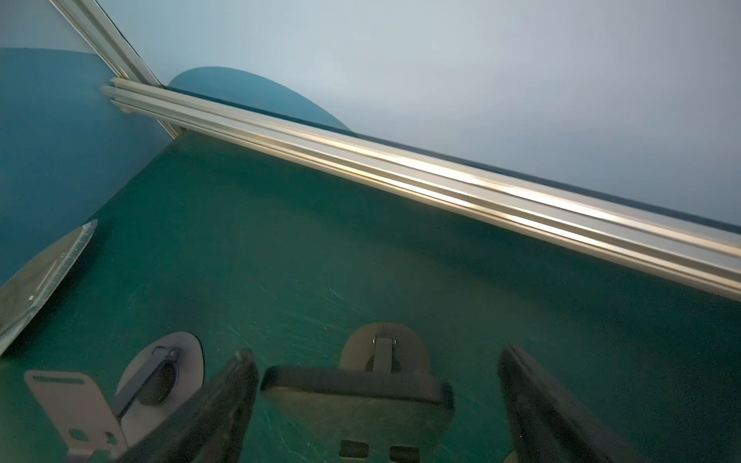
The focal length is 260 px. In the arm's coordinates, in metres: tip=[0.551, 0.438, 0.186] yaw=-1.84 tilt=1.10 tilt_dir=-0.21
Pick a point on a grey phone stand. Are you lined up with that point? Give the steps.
Grey phone stand: at (382, 349)
Where the gripper would land, going straight down: (369, 361)
Offset right in the picture ≈ -0.005 m (measured parallel to the ground, though from here the point appears right of the landing spot)
Offset up in the picture ≈ 0.030 m
Picture right, in the arm's axes = (cos(yaw), sin(yaw)) = (cos(-1.84), sin(-1.84)) = (-0.266, -0.964)
Picture up, in the arm's axes = (-sin(yaw), cos(yaw)) = (0.964, -0.266)
Move = offset right * picture right + offset up * picture up = -0.005 * (-0.266, -0.964) + 0.030 * (0.964, -0.266) = (0.030, -0.003) m
New position = tip + move = (0.551, 0.438) + (0.030, -0.003) = (0.581, 0.435) m
Distance to move = sqrt(0.030^2 + (-0.003)^2) = 0.030 m
Lined up (within 0.02 m)? 0.030 >= 0.02, so no
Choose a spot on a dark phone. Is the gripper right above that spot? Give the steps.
Dark phone: at (355, 386)
Where the gripper would land, going straight down: (369, 361)
Offset right in the picture ≈ -0.004 m
Offset up in the picture ≈ -0.007 m
Picture right, in the arm's axes = (cos(yaw), sin(yaw)) = (cos(-1.84), sin(-1.84)) = (-0.266, -0.964)
Picture up, in the arm's axes = (-sin(yaw), cos(yaw)) = (0.964, -0.266)
Move = offset right * picture right + offset up * picture up = -0.004 * (-0.266, -0.964) + (-0.007) * (0.964, -0.266) = (-0.006, 0.006) m
New position = tip + move = (0.551, 0.438) + (-0.006, 0.006) = (0.545, 0.444) m
Distance to move = sqrt((-0.006)^2 + 0.006^2) = 0.008 m
Lined up (within 0.02 m)? 0.008 < 0.02, so yes
